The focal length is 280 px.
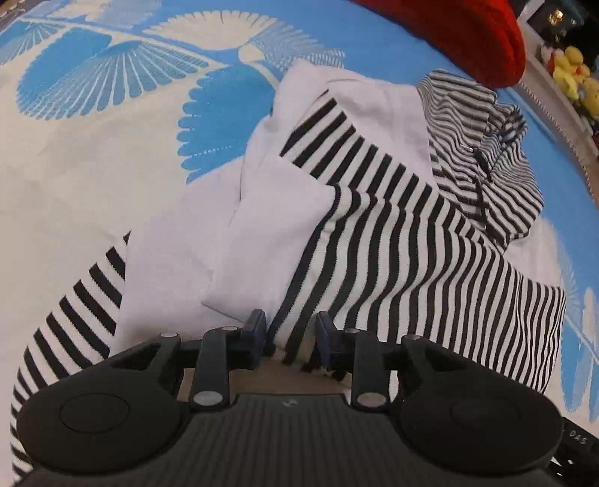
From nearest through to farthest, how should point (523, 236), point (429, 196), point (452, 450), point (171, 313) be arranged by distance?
1. point (452, 450)
2. point (171, 313)
3. point (429, 196)
4. point (523, 236)

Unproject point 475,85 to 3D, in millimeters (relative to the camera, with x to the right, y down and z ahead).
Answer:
(280, -253, 303)

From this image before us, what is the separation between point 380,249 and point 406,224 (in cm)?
3.6

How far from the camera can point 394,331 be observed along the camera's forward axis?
0.610ft

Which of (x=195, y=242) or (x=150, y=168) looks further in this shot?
(x=150, y=168)

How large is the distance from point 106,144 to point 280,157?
0.475 feet

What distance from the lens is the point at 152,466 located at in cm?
3.6

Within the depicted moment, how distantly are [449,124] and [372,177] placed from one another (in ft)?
0.599

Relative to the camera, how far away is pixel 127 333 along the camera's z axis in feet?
0.448

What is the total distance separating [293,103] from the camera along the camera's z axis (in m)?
0.209

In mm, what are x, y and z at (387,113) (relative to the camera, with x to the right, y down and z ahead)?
(98, -142, 252)

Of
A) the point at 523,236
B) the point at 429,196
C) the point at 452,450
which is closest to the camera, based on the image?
the point at 452,450

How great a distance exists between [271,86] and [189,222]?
0.171 metres

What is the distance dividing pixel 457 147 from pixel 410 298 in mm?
216

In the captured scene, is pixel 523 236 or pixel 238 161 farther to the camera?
pixel 523 236

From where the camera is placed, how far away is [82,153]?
0.559 feet

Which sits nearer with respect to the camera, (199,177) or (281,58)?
(199,177)

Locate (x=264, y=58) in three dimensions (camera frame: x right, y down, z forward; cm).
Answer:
(-3.1, -21.5, 25.8)

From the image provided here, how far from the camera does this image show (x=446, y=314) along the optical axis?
0.204 m

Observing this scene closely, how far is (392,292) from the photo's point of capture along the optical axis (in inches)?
7.68

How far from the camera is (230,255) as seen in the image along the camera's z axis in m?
0.167

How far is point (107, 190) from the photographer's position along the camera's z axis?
0.169 meters

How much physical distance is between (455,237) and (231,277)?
19.2 centimetres
